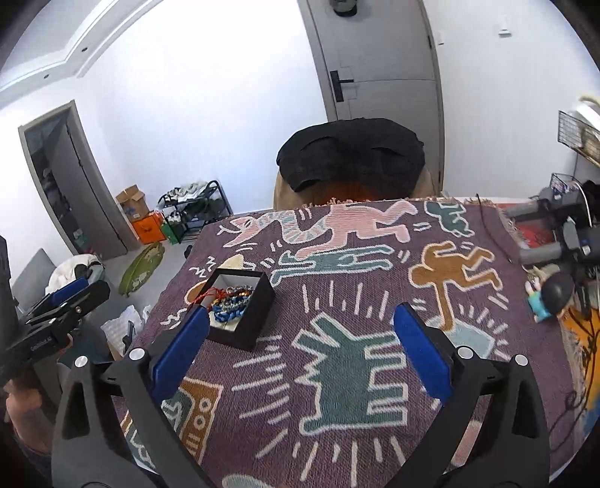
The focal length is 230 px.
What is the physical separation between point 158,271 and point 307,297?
2.030 m

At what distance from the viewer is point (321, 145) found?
26.26 inches

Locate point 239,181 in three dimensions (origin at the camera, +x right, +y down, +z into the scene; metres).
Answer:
(-0.530, -0.516, 1.914)

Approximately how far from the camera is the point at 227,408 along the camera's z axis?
0.788 ft

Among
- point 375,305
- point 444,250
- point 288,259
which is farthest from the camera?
point 288,259

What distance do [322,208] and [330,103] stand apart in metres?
1.257

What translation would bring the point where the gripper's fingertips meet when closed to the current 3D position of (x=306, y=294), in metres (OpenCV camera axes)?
(0.008, 0.053, 0.252)

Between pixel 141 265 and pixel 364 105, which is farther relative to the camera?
pixel 141 265

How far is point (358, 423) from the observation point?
19.9 centimetres

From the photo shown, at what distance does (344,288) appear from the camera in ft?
1.221

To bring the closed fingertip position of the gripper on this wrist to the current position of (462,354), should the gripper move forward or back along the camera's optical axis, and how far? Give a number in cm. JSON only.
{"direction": "back", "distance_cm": 6.6}

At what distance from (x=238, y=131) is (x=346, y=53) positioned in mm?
1008

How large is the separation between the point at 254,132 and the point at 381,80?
1.024 meters

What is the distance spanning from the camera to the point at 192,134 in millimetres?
1666

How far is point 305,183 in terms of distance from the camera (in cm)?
67.3

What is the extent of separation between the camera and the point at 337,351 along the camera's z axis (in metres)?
0.287

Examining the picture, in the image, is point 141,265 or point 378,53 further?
point 141,265

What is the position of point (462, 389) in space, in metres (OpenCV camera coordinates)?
(0.051, 0.047, 0.047)

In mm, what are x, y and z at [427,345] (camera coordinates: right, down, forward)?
(51, 42, 76)

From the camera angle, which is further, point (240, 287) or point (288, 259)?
point (288, 259)

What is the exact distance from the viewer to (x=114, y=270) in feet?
6.992

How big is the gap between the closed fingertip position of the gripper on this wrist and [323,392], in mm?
193

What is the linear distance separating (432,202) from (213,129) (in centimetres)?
174.2

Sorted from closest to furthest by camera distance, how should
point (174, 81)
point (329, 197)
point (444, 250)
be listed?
point (444, 250) → point (329, 197) → point (174, 81)

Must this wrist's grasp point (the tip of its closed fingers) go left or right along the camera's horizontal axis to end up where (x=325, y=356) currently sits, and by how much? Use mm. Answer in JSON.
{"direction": "right", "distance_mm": 33}

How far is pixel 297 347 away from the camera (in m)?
0.306

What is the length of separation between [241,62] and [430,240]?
5.588 ft
